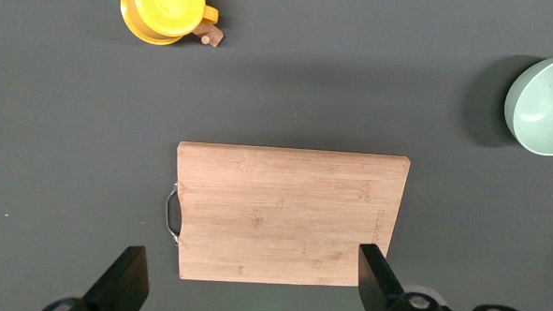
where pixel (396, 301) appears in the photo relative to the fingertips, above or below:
below
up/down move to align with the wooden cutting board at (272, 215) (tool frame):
4 in down
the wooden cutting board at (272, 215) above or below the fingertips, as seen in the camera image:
above
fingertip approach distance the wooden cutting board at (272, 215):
15 in
